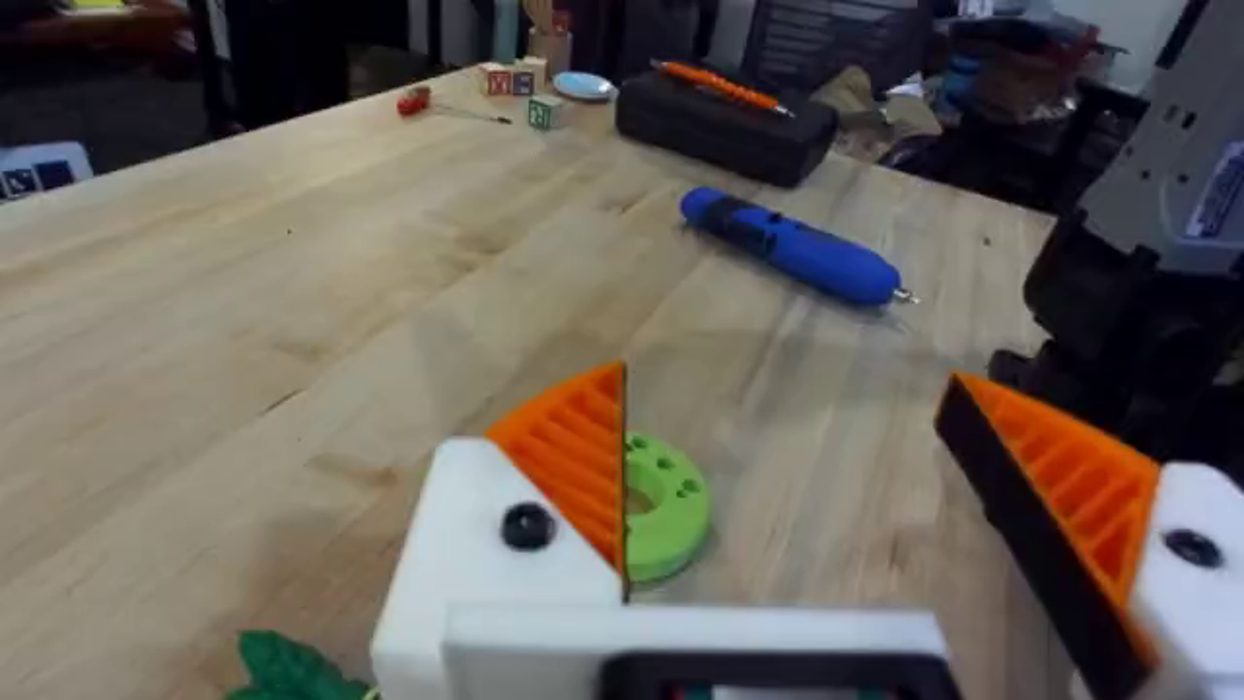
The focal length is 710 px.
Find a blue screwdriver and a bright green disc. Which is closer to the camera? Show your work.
Blue screwdriver: pixel (830, 263), depth ≈ 59.2 cm
Bright green disc: pixel (667, 531), depth ≈ 34.6 cm
Compare the depths: 34.6 < 59.2
Closer: bright green disc
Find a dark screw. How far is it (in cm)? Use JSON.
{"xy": [529, 525], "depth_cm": 13.1}
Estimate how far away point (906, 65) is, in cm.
181.8
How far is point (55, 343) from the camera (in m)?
0.415
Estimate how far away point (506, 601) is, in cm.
11.5
